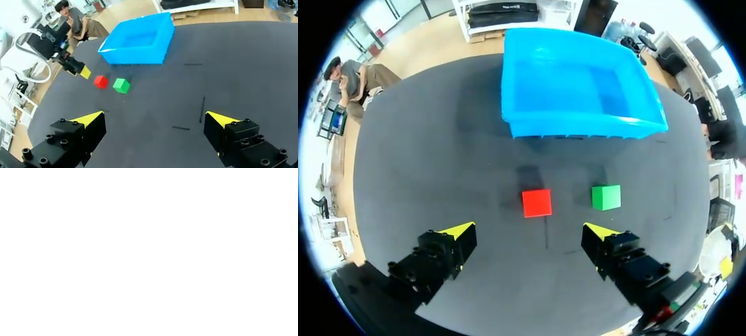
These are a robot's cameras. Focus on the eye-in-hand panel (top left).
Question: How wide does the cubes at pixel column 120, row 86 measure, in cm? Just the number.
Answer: 4.6

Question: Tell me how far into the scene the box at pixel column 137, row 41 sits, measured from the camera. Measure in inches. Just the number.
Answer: 20.0

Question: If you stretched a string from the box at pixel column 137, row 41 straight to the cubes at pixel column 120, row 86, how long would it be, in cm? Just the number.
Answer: 21.2

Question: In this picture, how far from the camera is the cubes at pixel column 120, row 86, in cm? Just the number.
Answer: 35.3

